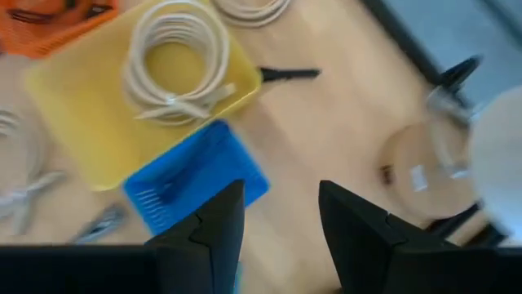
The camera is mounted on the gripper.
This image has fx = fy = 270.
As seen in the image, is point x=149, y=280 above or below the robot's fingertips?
In the image, point x=149, y=280 is below the robot's fingertips.
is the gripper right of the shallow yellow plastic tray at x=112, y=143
Yep
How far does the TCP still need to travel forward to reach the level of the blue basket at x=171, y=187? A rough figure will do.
That'd be 244 millimeters.
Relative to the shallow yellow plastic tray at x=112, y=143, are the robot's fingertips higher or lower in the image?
The robot's fingertips are lower in the image.
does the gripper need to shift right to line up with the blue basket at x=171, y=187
Nope
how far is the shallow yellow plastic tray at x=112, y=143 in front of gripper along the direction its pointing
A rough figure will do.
Close to 269 millimeters.
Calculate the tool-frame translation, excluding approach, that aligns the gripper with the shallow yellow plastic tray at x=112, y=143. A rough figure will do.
It's 227 millimeters left and 78 millimeters down in the gripper's frame.
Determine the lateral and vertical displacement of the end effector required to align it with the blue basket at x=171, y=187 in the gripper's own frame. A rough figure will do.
Aligning the claw with the blue basket at x=171, y=187 in the gripper frame takes 139 millimeters left and 137 millimeters down.
